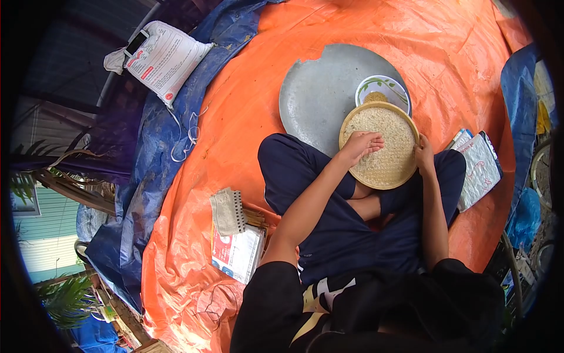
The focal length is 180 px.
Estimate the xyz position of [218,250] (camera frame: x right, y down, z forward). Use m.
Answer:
(-0.297, 0.336, 0.671)

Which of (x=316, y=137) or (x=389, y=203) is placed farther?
(x=316, y=137)

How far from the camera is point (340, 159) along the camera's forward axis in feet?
1.356

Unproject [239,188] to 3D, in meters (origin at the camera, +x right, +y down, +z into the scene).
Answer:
(-0.195, 0.069, 0.697)

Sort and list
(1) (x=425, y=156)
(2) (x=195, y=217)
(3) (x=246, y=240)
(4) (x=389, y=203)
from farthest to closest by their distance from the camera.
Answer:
(2) (x=195, y=217) > (3) (x=246, y=240) > (4) (x=389, y=203) > (1) (x=425, y=156)

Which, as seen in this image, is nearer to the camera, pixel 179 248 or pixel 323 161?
pixel 323 161

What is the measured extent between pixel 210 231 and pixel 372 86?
889 mm

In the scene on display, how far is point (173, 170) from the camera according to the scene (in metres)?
0.780

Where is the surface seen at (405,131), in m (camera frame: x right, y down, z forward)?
(0.373, -0.124, 0.481)

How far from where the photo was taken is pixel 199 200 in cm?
75.1

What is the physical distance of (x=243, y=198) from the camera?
2.202ft

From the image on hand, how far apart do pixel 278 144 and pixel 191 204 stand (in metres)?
0.564

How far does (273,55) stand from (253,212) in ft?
2.270

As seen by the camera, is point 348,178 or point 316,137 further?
point 316,137

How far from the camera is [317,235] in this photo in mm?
428

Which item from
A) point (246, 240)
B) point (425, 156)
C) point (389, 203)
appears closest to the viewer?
point (425, 156)

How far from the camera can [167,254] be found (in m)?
0.830

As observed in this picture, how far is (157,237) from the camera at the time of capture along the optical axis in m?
0.770

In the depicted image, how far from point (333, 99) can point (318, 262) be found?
1.803 feet

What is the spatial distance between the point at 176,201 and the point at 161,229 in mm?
196

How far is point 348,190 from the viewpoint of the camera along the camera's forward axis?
1.654 ft

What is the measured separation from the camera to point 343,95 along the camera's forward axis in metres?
0.617

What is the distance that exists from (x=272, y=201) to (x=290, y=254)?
0.178 m
